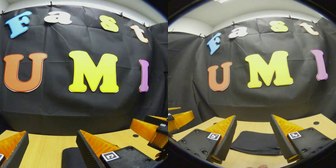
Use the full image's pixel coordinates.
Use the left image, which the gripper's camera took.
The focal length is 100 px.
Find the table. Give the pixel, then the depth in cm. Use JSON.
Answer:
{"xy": [42, 165], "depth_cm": 25.4}

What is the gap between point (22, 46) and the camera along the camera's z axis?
0.526 meters

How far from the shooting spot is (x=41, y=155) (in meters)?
0.321

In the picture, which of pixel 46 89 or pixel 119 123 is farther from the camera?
pixel 119 123

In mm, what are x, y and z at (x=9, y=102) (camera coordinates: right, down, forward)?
(-462, 131, 480)

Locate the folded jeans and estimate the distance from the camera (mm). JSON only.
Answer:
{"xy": [71, 165], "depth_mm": 285}

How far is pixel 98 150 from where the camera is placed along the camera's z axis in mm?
80

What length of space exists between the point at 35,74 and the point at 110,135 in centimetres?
70.0

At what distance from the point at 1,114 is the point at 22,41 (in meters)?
0.610

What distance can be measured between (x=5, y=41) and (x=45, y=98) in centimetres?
57.9

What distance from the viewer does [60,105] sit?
0.571 metres

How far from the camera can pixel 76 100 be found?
1.962 ft

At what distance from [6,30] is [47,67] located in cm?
52.9

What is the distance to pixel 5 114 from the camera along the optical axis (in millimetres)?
462

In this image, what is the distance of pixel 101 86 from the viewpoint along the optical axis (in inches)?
25.40

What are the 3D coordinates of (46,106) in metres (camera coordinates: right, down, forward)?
(-0.223, 0.154, 0.549)

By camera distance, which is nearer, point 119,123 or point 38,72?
point 38,72

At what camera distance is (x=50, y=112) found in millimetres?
553

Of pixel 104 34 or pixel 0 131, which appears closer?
pixel 0 131
